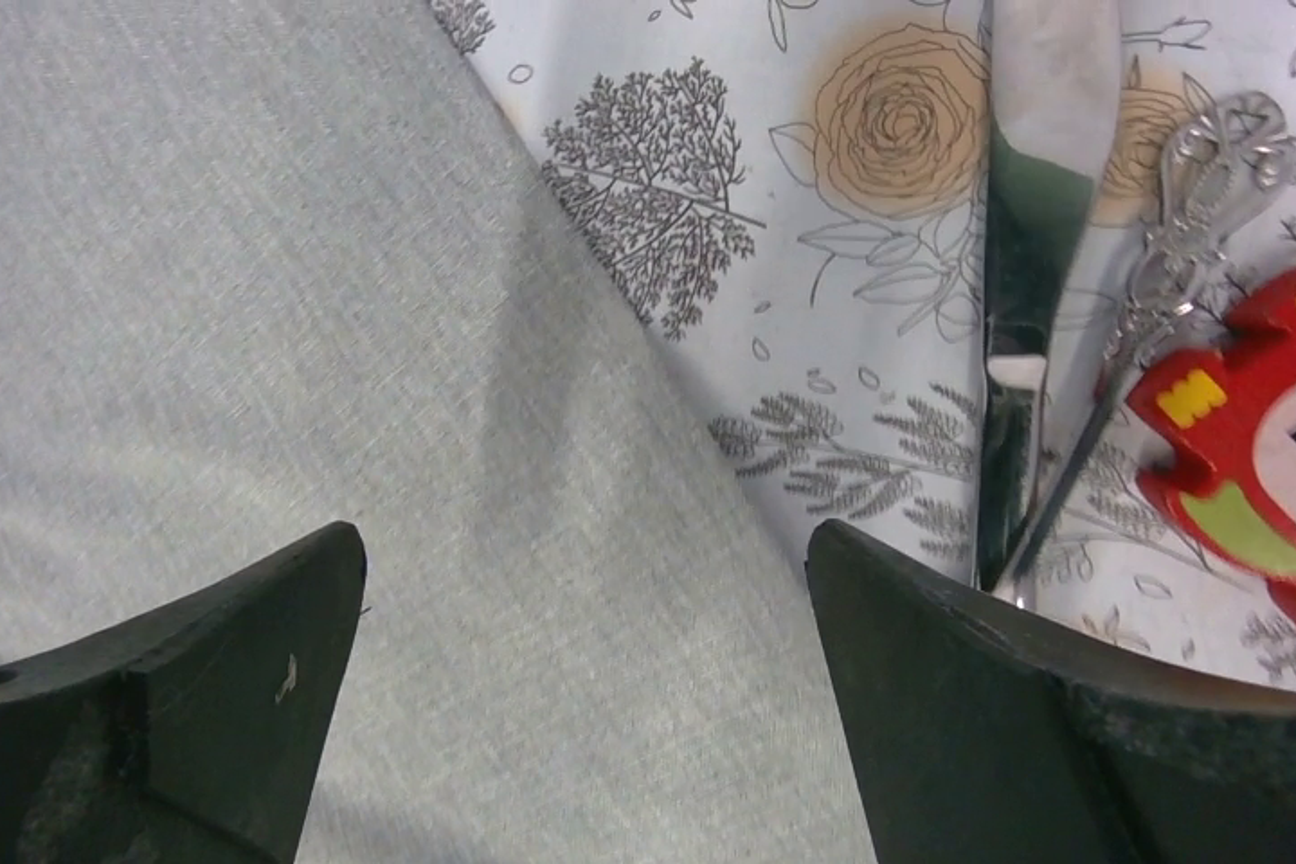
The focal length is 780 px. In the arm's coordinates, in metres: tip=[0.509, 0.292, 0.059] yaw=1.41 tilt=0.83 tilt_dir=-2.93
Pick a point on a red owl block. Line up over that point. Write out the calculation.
Red owl block: at (1241, 404)
Where the gripper would land: (659, 493)
Gap right in the picture: about 0.112 m
Gap up in the picture: about 0.025 m
Picture right, in the arm's axes = (cos(yaw), sin(yaw)) = (cos(1.41), sin(1.41)) = (0.160, 0.987)
Picture up, in the arm's axes = (-sin(yaw), cos(yaw)) = (-0.987, 0.160)
Move = gap right * picture right + gap up * picture up = 0.112 * (0.160, 0.987) + 0.025 * (-0.987, 0.160) = (-0.007, 0.115) m
New position = tip + move = (0.509, 0.292) + (-0.007, 0.115) = (0.502, 0.407) m
Length of the move = sqrt((-0.007)^2 + 0.115^2) = 0.115 m
Already lined up (within 0.02 m)? 0.115 >= 0.02, so no
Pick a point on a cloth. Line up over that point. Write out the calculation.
Cloth: at (224, 315)
Where the gripper would land: (659, 493)
Gap right in the picture: about -0.138 m
Gap up in the picture: about 0.046 m
Picture right, in the arm's axes = (cos(yaw), sin(yaw)) = (cos(1.41), sin(1.41)) = (0.160, 0.987)
Picture up, in the arm's axes = (-sin(yaw), cos(yaw)) = (-0.987, 0.160)
Move = gap right * picture right + gap up * picture up = -0.138 * (0.160, 0.987) + 0.046 * (-0.987, 0.160) = (-0.067, -0.129) m
New position = tip + move = (0.509, 0.292) + (-0.067, -0.129) = (0.442, 0.163) m
Length of the move = sqrt((-0.067)^2 + (-0.129)^2) = 0.145 m
Already lined up (within 0.02 m)? 0.145 >= 0.02, so no
